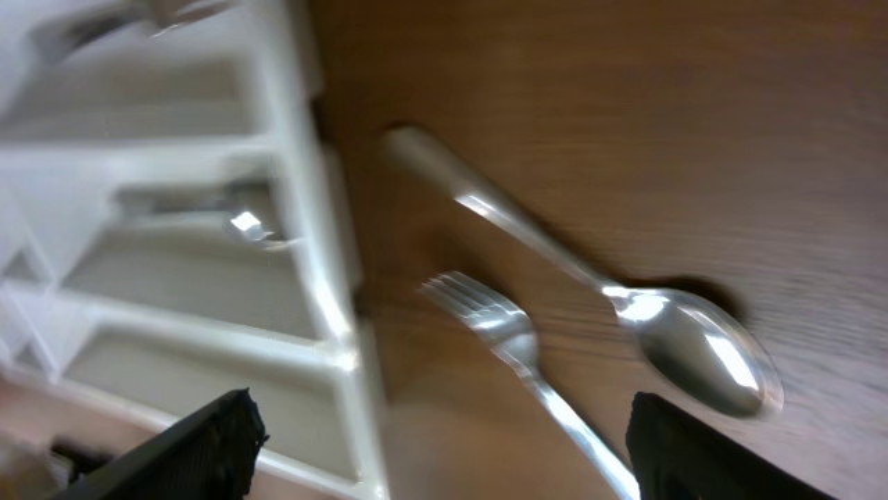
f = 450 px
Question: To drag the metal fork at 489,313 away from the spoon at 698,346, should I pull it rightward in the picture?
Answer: no

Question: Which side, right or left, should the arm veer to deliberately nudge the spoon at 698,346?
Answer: right

